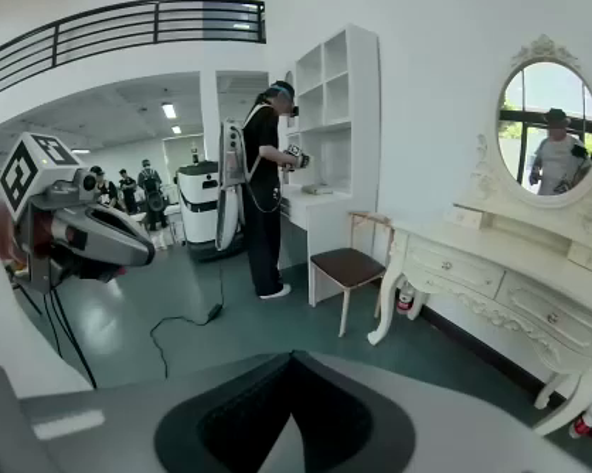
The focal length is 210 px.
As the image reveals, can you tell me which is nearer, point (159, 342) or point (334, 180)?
point (159, 342)

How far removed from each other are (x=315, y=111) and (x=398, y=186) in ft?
3.293

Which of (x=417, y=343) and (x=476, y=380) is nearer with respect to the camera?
(x=476, y=380)

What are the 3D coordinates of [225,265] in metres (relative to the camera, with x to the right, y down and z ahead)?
(-0.747, 0.304, 2.196)

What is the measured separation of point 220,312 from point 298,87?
1978mm

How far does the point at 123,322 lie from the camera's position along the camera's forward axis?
53.68 inches

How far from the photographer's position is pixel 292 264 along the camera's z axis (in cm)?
204.2

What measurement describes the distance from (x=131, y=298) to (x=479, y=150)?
276.2 centimetres

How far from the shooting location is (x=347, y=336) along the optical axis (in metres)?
1.248

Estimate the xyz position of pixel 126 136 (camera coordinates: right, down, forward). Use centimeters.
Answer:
(-341.3, -209.1, 350.6)

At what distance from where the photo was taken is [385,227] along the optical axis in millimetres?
1547

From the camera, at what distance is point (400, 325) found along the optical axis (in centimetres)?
129.3

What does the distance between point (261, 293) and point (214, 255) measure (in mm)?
970

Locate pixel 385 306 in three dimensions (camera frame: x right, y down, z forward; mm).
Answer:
(491, 377, 1075)

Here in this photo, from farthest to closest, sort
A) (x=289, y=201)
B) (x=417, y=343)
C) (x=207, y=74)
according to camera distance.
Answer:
(x=207, y=74) → (x=289, y=201) → (x=417, y=343)

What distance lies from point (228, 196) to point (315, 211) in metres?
0.545

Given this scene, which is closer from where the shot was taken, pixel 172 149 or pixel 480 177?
pixel 480 177

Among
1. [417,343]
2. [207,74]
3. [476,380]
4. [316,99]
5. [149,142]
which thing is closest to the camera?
[476,380]

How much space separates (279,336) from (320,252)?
623 millimetres

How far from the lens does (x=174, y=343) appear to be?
1205mm

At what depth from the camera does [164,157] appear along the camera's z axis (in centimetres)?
395.8

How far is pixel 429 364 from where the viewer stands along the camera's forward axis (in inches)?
38.34

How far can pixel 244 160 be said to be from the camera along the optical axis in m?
1.333
